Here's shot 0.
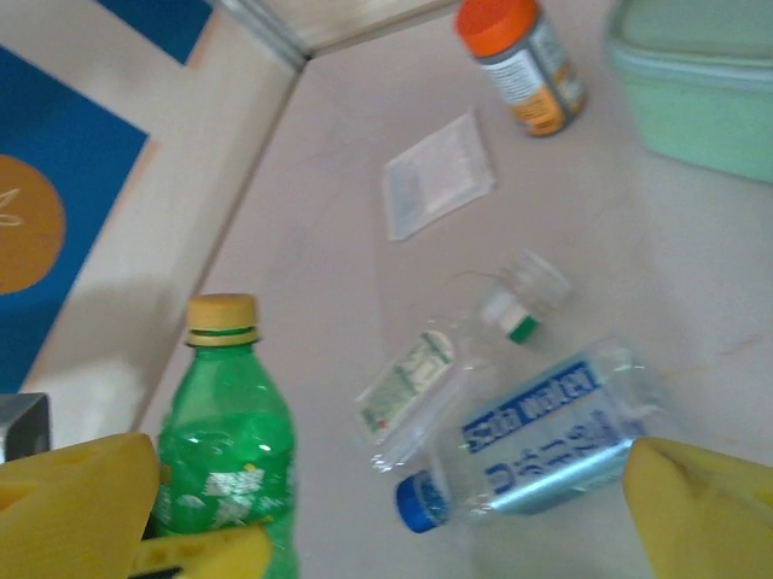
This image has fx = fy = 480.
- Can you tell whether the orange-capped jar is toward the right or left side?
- Right.
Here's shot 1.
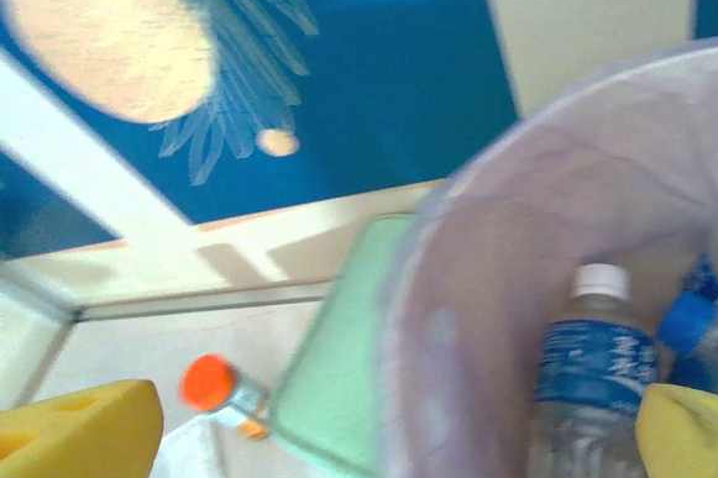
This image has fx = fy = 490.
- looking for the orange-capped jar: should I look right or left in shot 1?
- Left.
